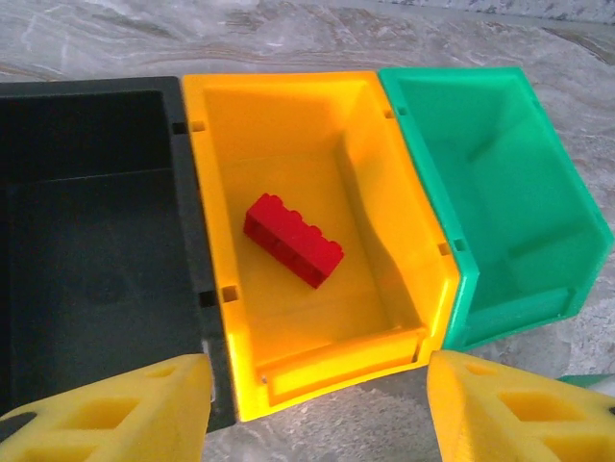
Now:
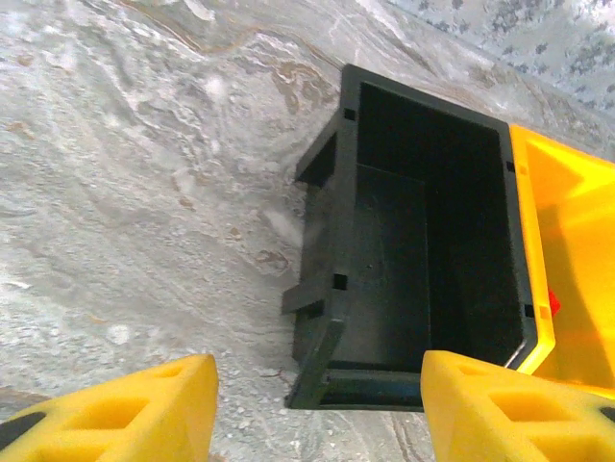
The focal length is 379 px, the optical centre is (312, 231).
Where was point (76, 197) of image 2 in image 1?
out of view
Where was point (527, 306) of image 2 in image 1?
[204, 294]
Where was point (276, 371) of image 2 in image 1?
out of view
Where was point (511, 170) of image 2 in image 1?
[180, 132]
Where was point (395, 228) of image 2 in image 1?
[136, 234]
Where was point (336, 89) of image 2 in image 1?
hidden
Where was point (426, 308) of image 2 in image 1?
[190, 311]
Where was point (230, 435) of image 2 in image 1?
out of view
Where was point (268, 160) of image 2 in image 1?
out of view
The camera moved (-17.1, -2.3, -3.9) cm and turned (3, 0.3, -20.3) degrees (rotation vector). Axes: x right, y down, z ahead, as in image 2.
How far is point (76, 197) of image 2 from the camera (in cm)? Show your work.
In image 1: out of view, so can't triangulate
Depth by eye ≈ 21.0 cm
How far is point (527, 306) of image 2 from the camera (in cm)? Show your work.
In image 1: (204, 294)
Lens distortion: small
With the camera's turn undone = (204, 294) rotated by (-3, -0.3, 20.3) degrees = (182, 272)
Parallax in x = 182 − 527 = -345 px
Pixels from centre = 182 − 312 = -130 px
Depth = (focal length × move right − pixels from centre × move ahead) ÷ parallax = (379 × (-17.1) − (-130) × (-3.9)) ÷ (-345) = (-6480.9 − 507) ÷ (-345) = -6987.9 ÷ (-345) = 20.3 cm
